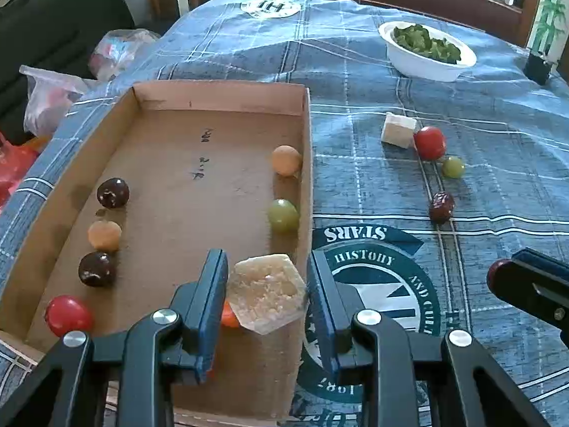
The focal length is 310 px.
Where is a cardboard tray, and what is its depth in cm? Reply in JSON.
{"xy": [221, 98], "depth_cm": 32.5}
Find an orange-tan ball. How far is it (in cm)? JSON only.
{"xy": [104, 235], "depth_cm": 20.2}
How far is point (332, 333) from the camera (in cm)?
7.4
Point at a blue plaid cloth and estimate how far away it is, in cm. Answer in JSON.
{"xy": [496, 151], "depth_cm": 28.6}
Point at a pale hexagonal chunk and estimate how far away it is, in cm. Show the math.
Location: (268, 296)
Edges: (230, 309), (300, 276)
Span in pixels = sqrt((300 - 230)**2 + (309 - 276)**2) = 77 px
Actual span ~ 2.9 cm
Distance = focal length * actual span / span in pixels = 310 * 2.9 / 77 = 11.7 cm
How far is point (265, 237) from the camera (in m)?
0.225
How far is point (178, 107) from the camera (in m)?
0.336
